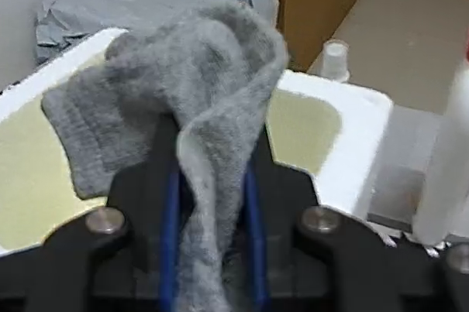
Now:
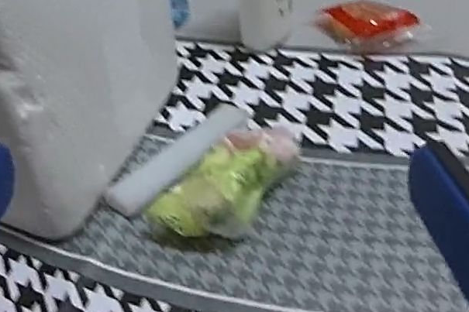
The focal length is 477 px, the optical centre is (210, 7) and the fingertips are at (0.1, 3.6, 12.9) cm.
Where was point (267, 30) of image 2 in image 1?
[447, 224]
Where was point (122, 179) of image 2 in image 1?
out of view
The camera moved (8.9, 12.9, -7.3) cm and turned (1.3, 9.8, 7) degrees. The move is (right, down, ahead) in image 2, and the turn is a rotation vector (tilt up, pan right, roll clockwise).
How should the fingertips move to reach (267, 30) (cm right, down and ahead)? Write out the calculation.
In image 1: (447, 224)
Lens distortion: too large to triangulate
Depth by eye ≈ 38.5 cm
Right of the camera = (x - centre x) · depth / focal length = (267 - 210) · 38.5 / 477 = 4.6 cm
Down from the camera = (y - centre y) · depth / focal length = (30 - 7) · 38.5 / 477 = 1.9 cm
From the fingertips = (right, down, depth) - fingertips = (4.6, 1.9, 38.5) - (0.1, 3.6, 12.9) = (4.5, -1.7, 25.6) cm
Would the fingertips close on that exact spot? no
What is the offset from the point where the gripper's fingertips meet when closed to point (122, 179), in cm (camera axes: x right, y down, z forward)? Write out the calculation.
In image 1: out of view, so can't triangulate
Depth by eye ≈ 25.4 cm
Right of the camera ≈ -5.0 cm
Down from the camera ≈ 9.7 cm
From the fingertips = (right, down, depth) - fingertips = (-5.0, 9.7, 25.4) - (0.1, 3.6, 12.9) = (-5.1, 6.1, 12.5) cm
Would the fingertips close on that exact spot? no
